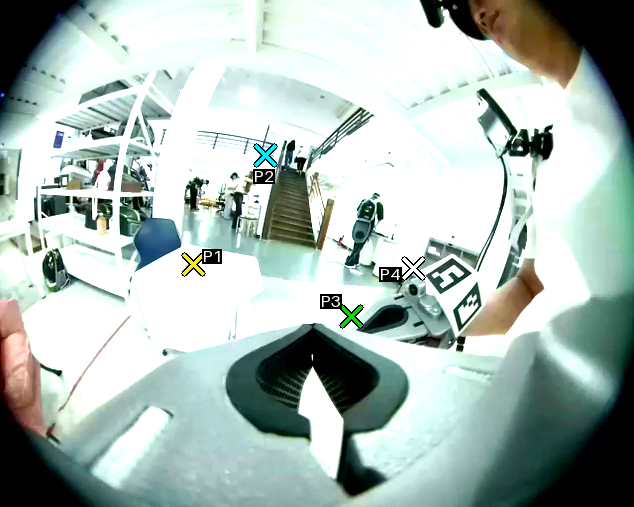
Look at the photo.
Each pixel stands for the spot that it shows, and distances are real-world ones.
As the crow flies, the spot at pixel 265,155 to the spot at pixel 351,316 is 6.30 m.
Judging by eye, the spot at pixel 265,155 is 5.22 m from the camera.
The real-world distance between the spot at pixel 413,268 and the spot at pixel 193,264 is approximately 2.95 m.
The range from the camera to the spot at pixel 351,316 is 1.85 m.
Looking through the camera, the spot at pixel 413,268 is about 2.37 m away.
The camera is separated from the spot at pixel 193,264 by 0.69 m.
